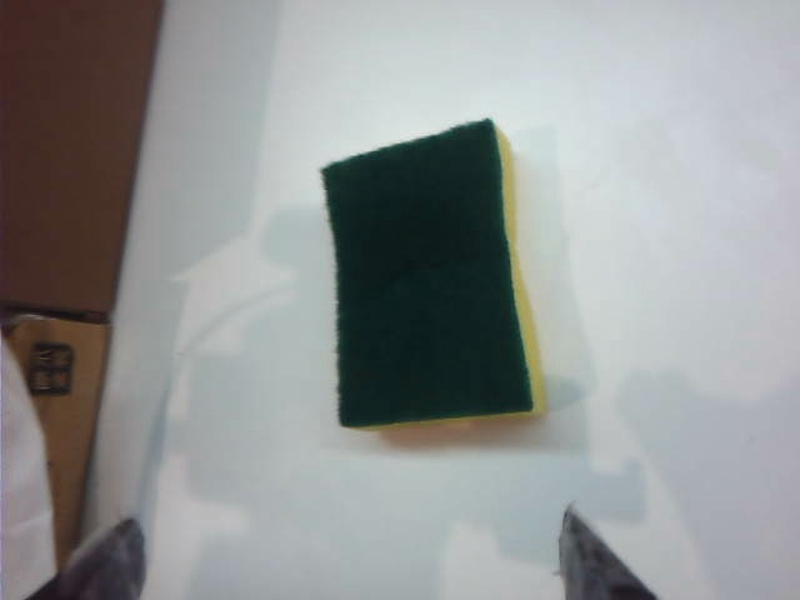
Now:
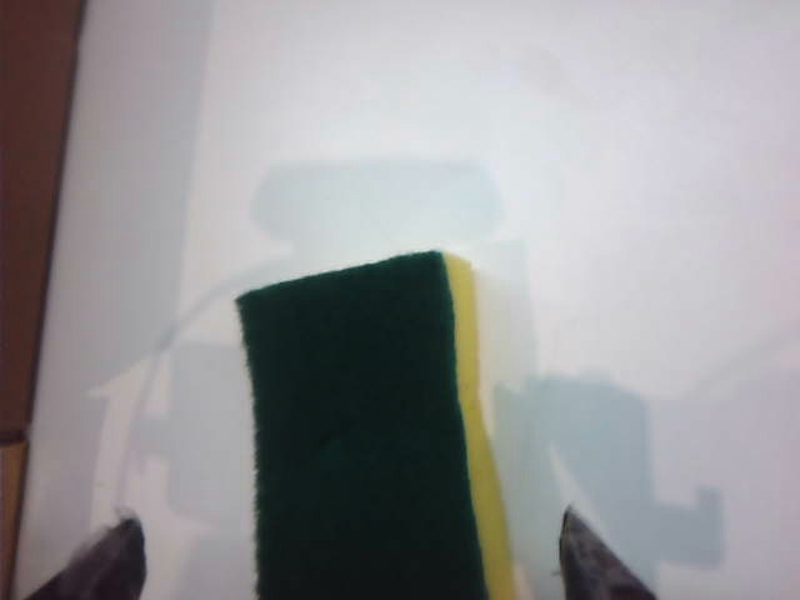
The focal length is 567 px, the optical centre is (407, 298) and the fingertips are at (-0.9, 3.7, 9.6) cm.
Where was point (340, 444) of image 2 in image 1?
[407, 277]
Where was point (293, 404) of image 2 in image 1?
[368, 248]
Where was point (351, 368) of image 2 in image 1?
[417, 216]
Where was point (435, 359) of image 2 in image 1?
[487, 202]
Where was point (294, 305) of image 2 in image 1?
[370, 170]
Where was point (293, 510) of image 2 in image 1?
[367, 329]
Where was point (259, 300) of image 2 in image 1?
[341, 170]
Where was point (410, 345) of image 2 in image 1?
[467, 194]
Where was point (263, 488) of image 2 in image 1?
[342, 314]
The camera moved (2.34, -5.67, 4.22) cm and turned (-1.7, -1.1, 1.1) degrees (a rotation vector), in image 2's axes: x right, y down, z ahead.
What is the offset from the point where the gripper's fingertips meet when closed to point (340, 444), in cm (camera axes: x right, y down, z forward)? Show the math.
Match in image 1: (407, 277)
Lens distortion: small
Without the rotation = (407, 277) rotated by (1.7, 1.1, -1.1) degrees = (417, 260)
Shift in y = 260 − 444 = -184 px
Pixels from centre = 260 − 298 = -38 px
Depth = (focal length × move down − pixels from centre × move ahead) ÷ shift = (567 × (-5.67) − (-38) × 4.22) ÷ (-184) = (-3214.89 − (-160.36)) ÷ (-184) = -3054.53 ÷ (-184) = 16.6 cm
Right of the camera = (x − centre x) × depth ÷ focal length = (340 − 407) × 16.6 ÷ 567 = -2.0 cm
Down from the camera = (y − centre y) × depth ÷ focal length = (444 − 298) × 16.6 ÷ 567 = 4.3 cm
From the fingertips = (right, down, depth) − fingertips = (-2.0, 4.3, 16.6) − (-0.9, 3.7, 9.6) = (-1.1, 0.6, 7.0) cm
Between the fingers? no
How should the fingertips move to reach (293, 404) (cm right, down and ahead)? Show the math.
Match in image 1: (368, 248)
Lens distortion: small
Without the rotation = (368, 248) rotated by (1.7, 1.1, -1.1) degrees = (378, 232)
Shift in y = 232 − 404 = -172 px
Pixels from centre = 232 − 298 = -66 px
Depth = (focal length × move down − pixels from centre × move ahead) ÷ shift = (567 × (-5.67) − (-66) × 4.22) ÷ (-172) = (-3214.89 − (-278.52)) ÷ (-172) = -2936.37 ÷ (-172) = 17.1 cm
Right of the camera = (x − centre x) × depth ÷ focal length = (293 − 407) × 17.1 ÷ 567 = -3.4 cm
Down from the camera = (y − centre y) × depth ÷ focal length = (404 − 298) × 17.1 ÷ 567 = 3.2 cm
From the fingertips = (right, down, depth) − fingertips = (-3.4, 3.2, 17.1) − (-0.9, 3.7, 9.6) = (-2.5, -0.5, 7.5) cm
Between the fingers? no
